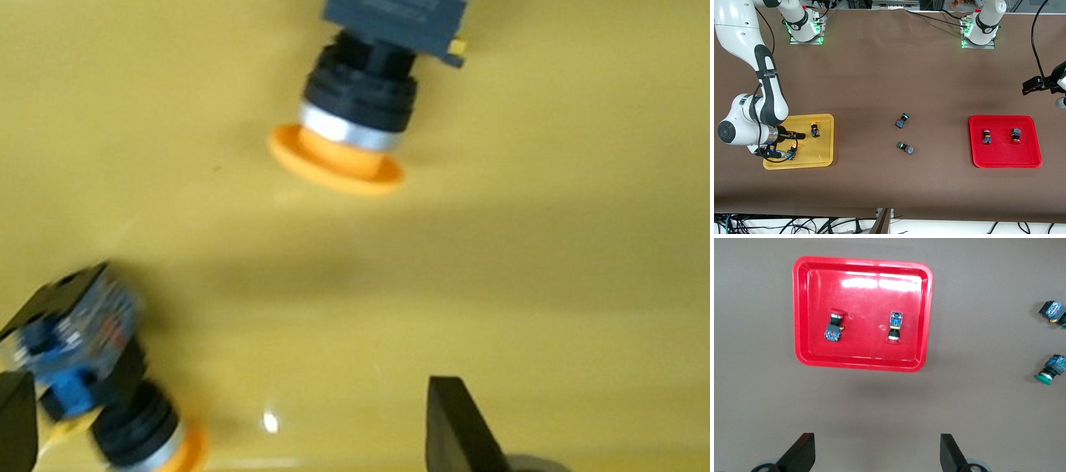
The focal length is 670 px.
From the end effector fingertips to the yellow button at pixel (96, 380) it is 6.7 centimetres.
